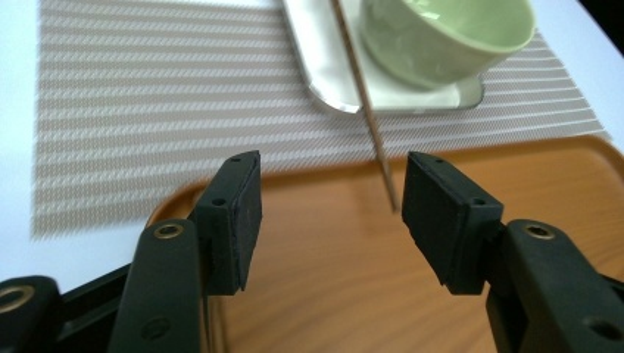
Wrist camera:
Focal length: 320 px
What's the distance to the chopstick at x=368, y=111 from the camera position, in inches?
Estimated at 7.7 in.
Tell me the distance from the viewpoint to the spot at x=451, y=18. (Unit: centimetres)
About 26.3 cm from the camera.
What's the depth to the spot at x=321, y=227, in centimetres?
17.3 cm or so.
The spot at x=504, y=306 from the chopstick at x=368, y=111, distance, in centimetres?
Straight line: 14.3 cm.
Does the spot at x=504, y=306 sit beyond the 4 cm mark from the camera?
yes
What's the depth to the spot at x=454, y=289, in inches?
3.3 in.
